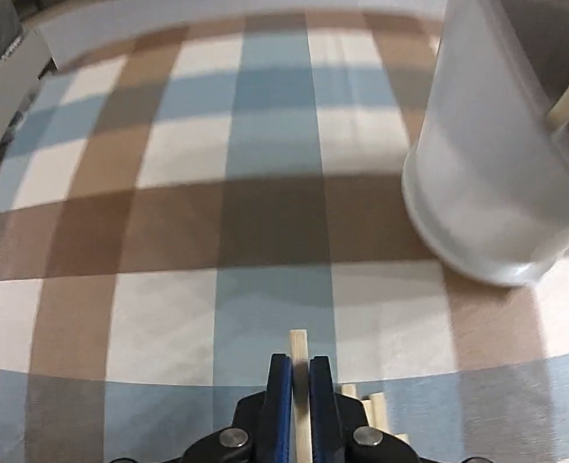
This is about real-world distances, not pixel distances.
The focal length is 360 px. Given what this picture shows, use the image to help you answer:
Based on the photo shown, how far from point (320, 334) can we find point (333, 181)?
0.099m

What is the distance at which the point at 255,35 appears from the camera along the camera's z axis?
331mm

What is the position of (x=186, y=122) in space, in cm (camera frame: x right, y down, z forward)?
(-7.7, -8.8, 26.8)

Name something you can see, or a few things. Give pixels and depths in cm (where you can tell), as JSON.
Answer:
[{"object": "grey utensil holder", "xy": [485, 174]}, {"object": "checked tablecloth", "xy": [182, 232], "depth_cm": 21.7}]

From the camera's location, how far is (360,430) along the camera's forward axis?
75 millimetres

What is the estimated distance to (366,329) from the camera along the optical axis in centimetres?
18.1

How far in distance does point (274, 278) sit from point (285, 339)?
35 mm

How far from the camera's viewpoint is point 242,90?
0.930ft

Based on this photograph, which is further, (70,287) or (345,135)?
(345,135)

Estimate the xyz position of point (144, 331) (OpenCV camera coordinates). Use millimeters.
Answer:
(-80, 55, 187)

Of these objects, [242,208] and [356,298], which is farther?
[242,208]

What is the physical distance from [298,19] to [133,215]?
27.7cm

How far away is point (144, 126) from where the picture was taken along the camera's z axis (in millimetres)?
271

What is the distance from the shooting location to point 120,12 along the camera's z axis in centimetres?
118.3

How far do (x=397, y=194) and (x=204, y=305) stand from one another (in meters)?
0.137

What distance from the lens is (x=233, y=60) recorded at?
0.309m

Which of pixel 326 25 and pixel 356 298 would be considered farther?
pixel 326 25

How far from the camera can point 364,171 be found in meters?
0.233
